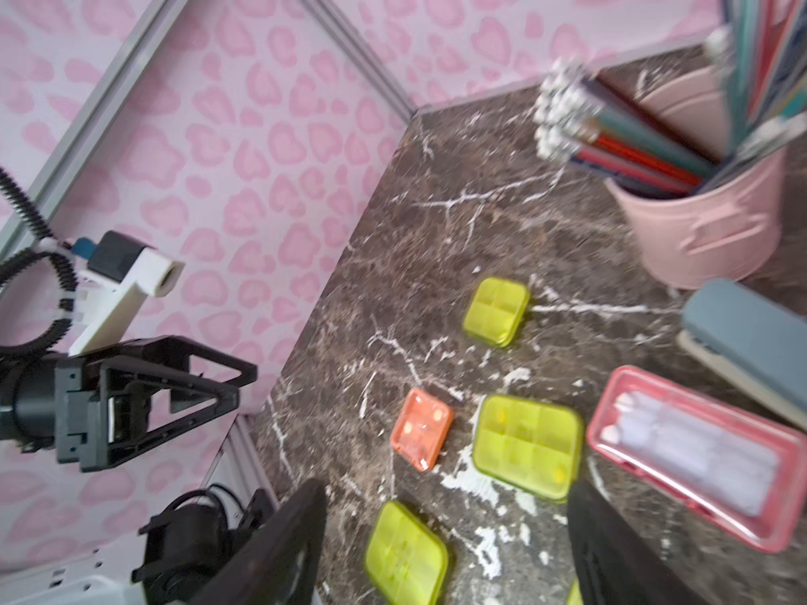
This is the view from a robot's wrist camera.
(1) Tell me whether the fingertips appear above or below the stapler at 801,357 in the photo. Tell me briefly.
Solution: The fingertips appear below the stapler at 801,357 in the photo.
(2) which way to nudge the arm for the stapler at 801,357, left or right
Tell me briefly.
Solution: From what I can see, right.
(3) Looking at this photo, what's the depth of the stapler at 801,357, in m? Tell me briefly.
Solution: Close to 0.180 m.
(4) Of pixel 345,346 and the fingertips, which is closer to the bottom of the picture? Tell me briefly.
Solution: The fingertips are nearer the bottom of the picture than pixel 345,346.
